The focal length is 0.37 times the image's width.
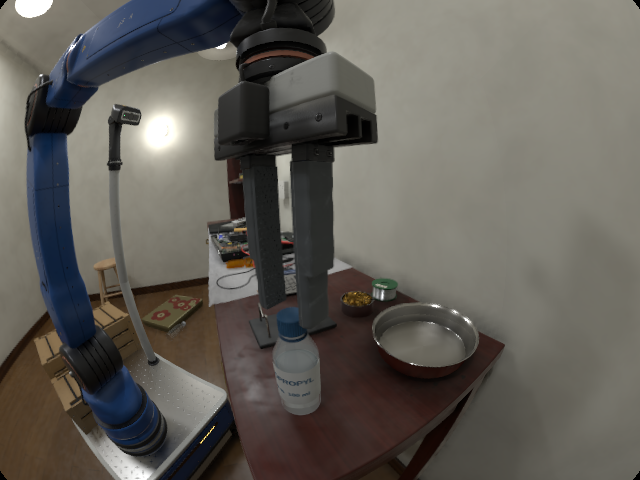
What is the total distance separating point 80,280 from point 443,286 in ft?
2.44

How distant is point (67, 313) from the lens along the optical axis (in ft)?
0.88

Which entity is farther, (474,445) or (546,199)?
(474,445)

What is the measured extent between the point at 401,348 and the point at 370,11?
75.4cm

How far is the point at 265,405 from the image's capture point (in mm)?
216

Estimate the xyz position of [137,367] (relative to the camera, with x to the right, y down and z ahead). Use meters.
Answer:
(-0.784, 0.548, 0.705)

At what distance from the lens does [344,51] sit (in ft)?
1.77

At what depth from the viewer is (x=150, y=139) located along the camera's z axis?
169.3 centimetres

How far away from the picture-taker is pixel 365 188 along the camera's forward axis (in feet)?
1.92

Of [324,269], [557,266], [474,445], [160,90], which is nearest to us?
[324,269]

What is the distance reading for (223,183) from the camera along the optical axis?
2.13 metres

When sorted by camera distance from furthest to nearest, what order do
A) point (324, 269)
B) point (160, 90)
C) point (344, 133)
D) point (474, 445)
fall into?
1. point (160, 90)
2. point (474, 445)
3. point (324, 269)
4. point (344, 133)

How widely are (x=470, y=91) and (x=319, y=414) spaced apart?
501mm

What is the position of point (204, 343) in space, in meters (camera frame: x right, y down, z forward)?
(-0.750, 0.672, 1.320)

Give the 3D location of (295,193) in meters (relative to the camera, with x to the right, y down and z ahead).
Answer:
(-0.015, -0.029, 0.145)

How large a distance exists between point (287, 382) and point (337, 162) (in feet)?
2.01

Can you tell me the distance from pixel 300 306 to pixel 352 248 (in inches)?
20.47

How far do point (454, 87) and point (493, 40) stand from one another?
119 millimetres

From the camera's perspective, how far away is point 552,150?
19.2 cm

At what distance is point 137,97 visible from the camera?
1.51m

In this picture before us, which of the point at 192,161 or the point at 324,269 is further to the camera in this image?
the point at 192,161

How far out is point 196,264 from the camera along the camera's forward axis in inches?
84.87

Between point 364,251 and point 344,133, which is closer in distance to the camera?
point 344,133
